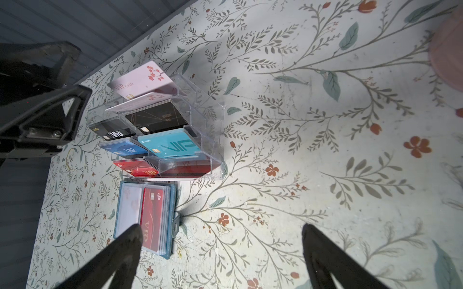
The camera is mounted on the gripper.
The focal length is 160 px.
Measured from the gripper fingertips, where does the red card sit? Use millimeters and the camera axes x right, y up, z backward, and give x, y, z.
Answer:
(-115, -66, -172)
